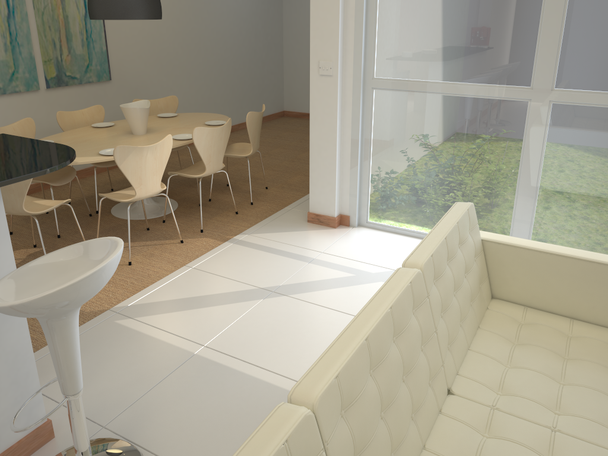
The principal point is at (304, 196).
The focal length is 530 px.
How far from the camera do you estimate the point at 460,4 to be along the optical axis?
12.1 ft

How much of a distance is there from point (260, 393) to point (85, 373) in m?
0.93

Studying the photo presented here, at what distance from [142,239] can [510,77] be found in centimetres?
308

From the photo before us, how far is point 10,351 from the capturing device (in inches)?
81.4

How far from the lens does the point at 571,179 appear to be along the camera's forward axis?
365 centimetres

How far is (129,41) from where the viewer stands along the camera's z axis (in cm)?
619

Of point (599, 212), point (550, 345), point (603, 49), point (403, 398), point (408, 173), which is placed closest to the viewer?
point (403, 398)

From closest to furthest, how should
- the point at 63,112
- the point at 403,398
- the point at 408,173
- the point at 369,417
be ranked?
the point at 369,417 < the point at 403,398 < the point at 408,173 < the point at 63,112

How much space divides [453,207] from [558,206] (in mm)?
1745

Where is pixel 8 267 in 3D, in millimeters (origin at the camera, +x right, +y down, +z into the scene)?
(-1126, 268, 2000)

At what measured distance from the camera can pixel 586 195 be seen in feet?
11.9

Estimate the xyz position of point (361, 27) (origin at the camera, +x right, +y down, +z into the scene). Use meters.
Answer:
(0.44, -1.30, 4.01)

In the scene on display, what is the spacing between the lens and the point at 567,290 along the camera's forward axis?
238 cm

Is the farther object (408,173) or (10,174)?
(408,173)

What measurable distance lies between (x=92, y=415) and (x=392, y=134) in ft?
9.44

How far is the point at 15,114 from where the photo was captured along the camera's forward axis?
5.13 meters

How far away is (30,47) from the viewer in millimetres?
5131

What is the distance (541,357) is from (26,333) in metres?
2.08

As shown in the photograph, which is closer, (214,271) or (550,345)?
(550,345)

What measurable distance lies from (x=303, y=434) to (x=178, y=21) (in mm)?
6526

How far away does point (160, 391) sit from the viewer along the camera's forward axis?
259 cm

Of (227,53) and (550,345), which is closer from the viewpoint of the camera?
(550,345)

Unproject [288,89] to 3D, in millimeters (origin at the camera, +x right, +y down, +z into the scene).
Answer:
(-277, -1885, 9259)
